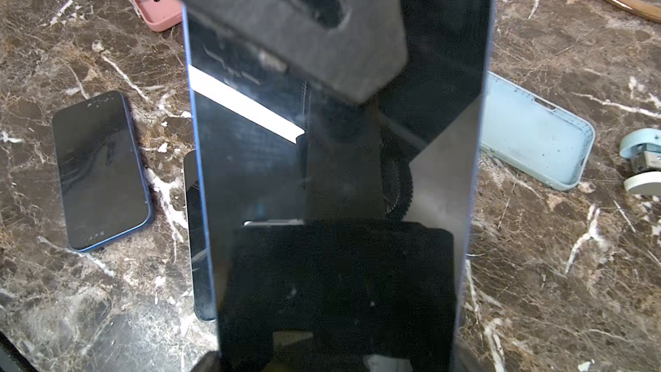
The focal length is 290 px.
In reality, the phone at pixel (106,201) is 7.5 cm wide.
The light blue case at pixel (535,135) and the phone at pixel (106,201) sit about 40.9 cm from each other.
